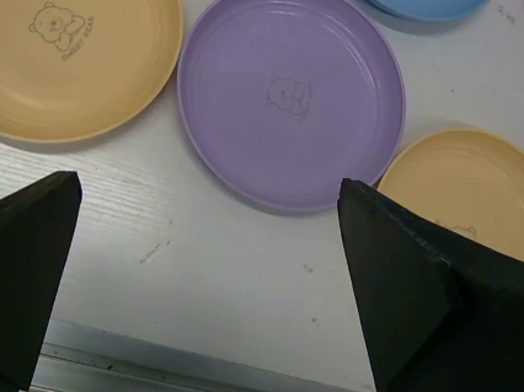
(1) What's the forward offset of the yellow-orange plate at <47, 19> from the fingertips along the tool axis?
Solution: I'd say 23.5 cm.
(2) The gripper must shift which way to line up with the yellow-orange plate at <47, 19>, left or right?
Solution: Left, as far as I can tell.
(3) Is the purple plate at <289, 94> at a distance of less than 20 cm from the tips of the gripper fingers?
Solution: no
